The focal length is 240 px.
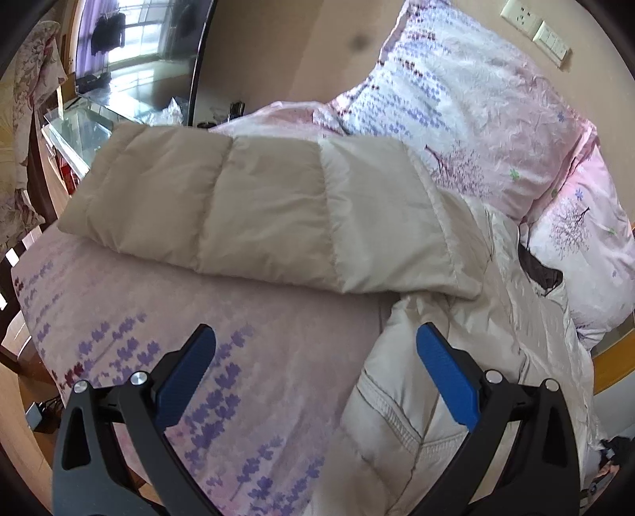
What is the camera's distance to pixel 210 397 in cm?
11.1

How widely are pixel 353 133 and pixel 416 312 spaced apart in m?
0.33

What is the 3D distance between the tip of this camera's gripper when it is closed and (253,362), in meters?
0.04

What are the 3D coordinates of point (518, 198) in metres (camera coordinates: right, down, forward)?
(0.371, -0.113, 0.326)

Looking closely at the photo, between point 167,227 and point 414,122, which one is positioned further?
point 414,122

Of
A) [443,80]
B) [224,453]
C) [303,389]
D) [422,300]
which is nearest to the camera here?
[224,453]

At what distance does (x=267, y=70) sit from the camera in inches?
19.05

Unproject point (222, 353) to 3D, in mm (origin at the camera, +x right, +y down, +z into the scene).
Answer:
(-56, 55, 128)

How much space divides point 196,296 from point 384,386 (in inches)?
4.96

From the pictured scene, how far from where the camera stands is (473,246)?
25.6 centimetres

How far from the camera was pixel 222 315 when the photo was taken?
14.2 cm

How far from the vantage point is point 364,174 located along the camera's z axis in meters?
0.20

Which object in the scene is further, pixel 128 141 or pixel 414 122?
pixel 414 122

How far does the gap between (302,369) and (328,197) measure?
0.443 ft

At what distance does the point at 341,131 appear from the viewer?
0.37 metres

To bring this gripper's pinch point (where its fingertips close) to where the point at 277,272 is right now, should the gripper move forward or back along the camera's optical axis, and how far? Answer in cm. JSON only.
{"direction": "forward", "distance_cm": 2.1}

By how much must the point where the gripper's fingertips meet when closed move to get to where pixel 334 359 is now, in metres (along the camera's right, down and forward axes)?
(0.012, 0.030, 0.019)

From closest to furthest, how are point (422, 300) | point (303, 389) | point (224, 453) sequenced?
point (224, 453)
point (303, 389)
point (422, 300)

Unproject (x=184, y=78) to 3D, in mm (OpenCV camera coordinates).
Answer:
(-324, -443, 407)

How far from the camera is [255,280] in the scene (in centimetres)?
16.3

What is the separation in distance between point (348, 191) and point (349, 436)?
0.571 feet

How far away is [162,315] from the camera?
12.8 centimetres

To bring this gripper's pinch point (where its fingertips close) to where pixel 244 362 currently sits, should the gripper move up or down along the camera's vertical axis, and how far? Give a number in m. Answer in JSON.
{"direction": "down", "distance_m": 0.025}

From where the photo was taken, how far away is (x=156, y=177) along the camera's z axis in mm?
148

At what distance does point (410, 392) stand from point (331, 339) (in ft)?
0.21

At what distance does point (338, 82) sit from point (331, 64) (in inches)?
1.99

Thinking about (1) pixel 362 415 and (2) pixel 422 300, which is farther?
(2) pixel 422 300
